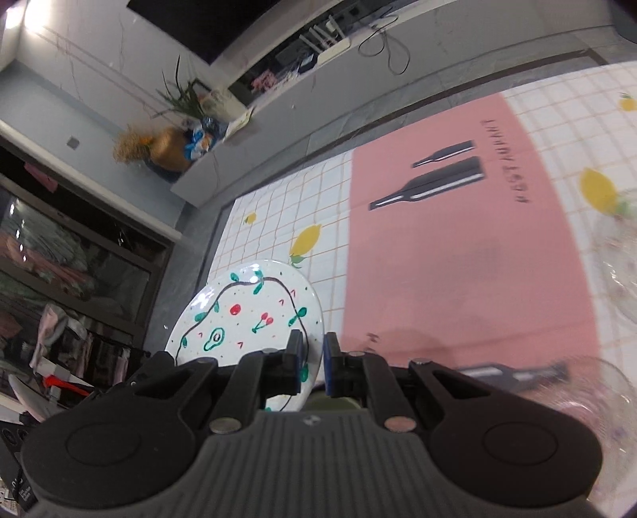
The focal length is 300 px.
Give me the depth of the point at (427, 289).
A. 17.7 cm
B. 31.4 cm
B. 31.4 cm

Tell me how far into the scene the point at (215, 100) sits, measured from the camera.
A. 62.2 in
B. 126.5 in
A. 62.2 in

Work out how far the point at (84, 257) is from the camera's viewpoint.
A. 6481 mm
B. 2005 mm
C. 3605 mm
B. 2005 mm

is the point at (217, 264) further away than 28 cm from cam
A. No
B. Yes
B. Yes

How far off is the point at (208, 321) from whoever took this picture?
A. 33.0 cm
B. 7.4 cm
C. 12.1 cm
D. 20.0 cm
D. 20.0 cm

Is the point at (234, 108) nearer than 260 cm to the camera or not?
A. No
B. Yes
B. Yes

